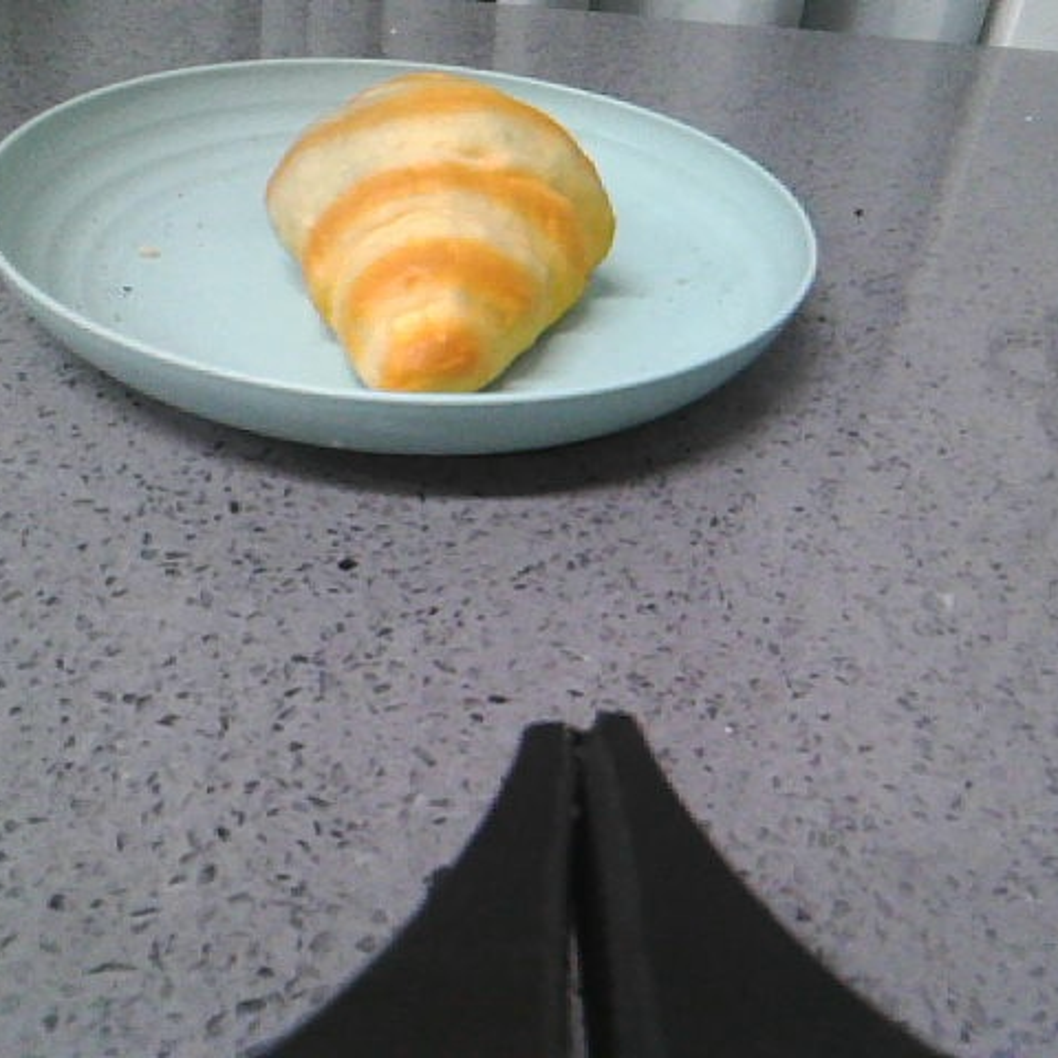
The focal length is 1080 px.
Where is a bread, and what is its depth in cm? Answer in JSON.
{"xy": [441, 228], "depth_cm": 23.3}
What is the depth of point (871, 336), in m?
0.296
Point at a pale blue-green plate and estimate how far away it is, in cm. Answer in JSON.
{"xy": [124, 199], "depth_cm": 29.3}
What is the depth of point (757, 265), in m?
0.294
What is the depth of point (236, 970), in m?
0.137
